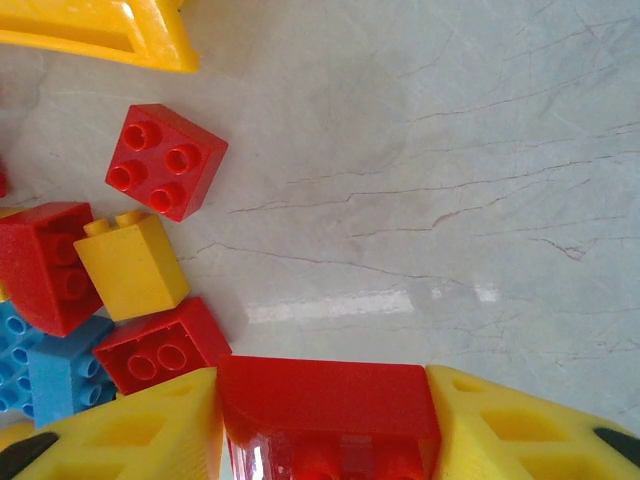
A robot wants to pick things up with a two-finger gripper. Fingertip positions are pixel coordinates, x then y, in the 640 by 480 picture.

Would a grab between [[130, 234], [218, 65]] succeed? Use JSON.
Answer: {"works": true}

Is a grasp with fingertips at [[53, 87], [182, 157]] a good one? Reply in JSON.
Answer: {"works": false, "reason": "finger_hits_object"}

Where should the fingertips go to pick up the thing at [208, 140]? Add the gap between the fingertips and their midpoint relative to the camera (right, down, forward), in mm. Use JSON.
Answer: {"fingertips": [[110, 124], [235, 195]], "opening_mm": 55, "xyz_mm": [-55, -31, 151]}

